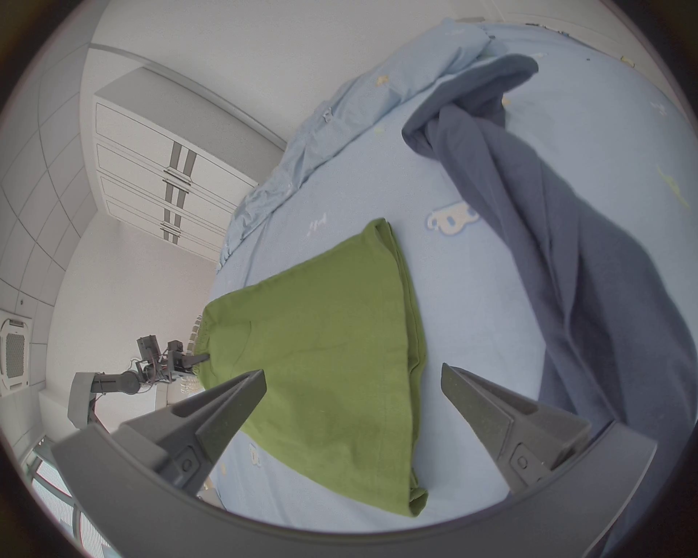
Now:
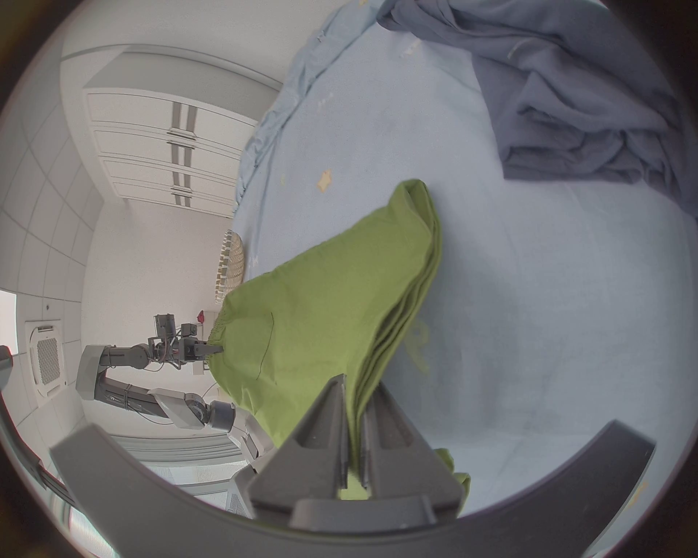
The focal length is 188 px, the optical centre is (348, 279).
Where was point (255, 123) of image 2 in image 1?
[252, 184]
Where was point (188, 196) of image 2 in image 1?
[176, 235]
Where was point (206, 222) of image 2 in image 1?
[191, 262]
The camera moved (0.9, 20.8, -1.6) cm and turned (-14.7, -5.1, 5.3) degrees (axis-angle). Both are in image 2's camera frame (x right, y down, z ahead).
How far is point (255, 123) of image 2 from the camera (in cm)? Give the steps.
In image 1: (252, 184)
Lens distortion: too large to triangulate
Depth ≈ 97.4 cm
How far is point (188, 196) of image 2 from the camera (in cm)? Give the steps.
In image 1: (176, 235)
Lens distortion: too large to triangulate
Depth ≈ 162.0 cm
